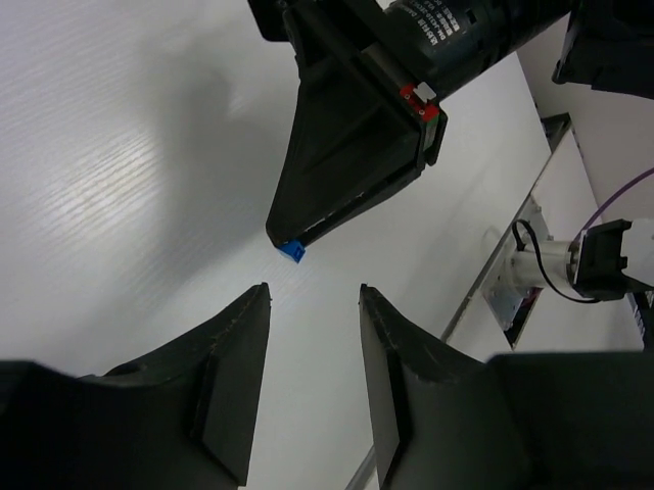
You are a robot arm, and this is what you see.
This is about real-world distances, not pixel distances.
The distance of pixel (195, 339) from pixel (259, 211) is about 0.24 metres.
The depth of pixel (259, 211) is 0.33 metres.
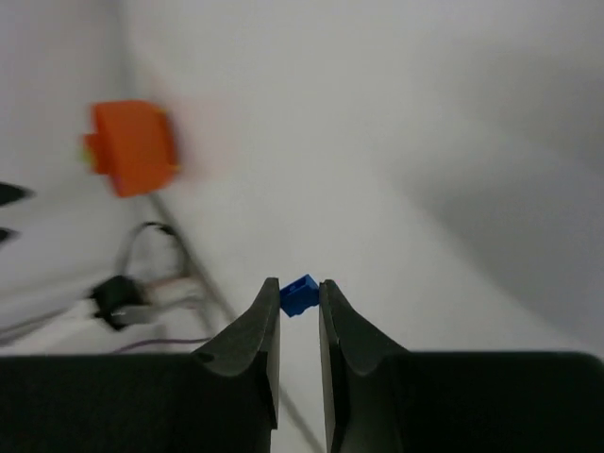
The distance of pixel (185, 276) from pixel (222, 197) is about 0.28 metres.
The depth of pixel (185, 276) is 0.69 metres.
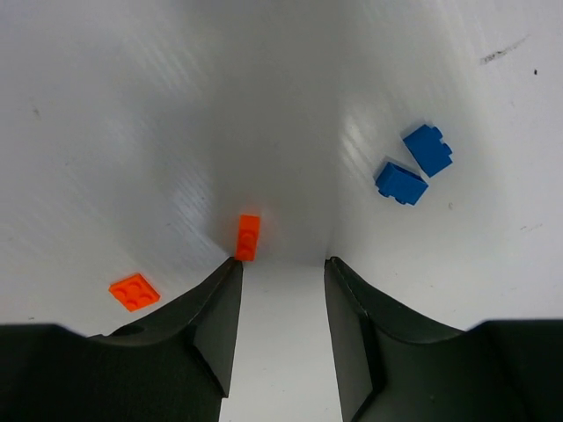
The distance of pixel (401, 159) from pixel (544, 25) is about 0.06 metres.
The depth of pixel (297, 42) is 0.11 metres.
